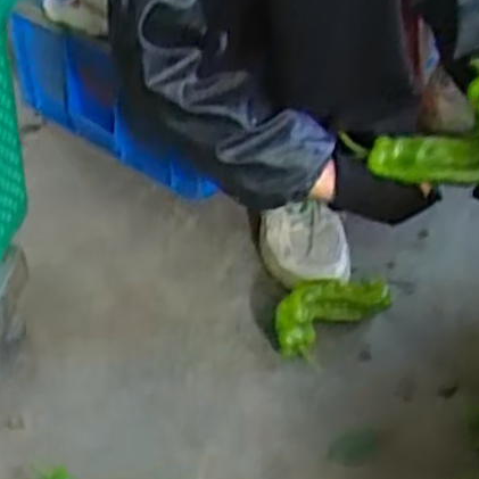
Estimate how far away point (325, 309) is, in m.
0.95
